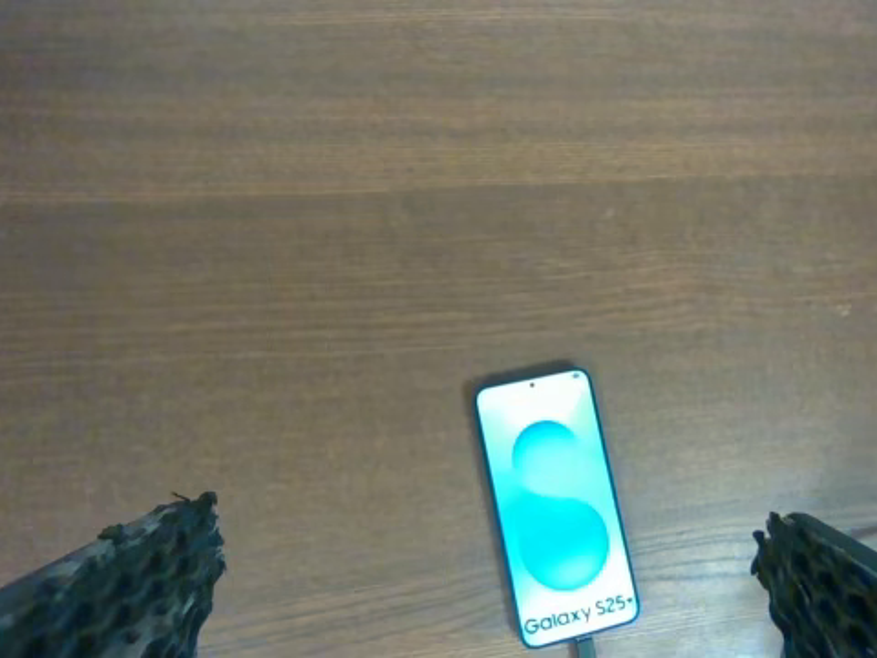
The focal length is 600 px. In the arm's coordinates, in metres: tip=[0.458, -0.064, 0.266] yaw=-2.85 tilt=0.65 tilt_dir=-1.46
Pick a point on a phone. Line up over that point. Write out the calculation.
Phone: at (570, 576)
Going straight down, the gripper lands at: (435, 465)
Error right in the picture ≈ 0.084 m
Error up in the picture ≈ -0.065 m
Picture right, in the arm's axes = (cos(yaw), sin(yaw)) = (cos(-2.85), sin(-2.85)) = (-0.958, -0.287)
Picture up, in the arm's axes = (-sin(yaw), cos(yaw)) = (0.287, -0.958)
Move = error right × picture right + error up × picture up = 0.084 × (-0.958, -0.287) + (-0.065) × (0.287, -0.958) = (-0.099, 0.038) m
New position = tip + move = (0.458, -0.064) + (-0.099, 0.038) = (0.359, -0.026) m
Distance to move = √((-0.099)² + 0.038²) = 0.106 m
Lined up to begin with (within 0.02 m)? 0.106 ≥ 0.02, so no
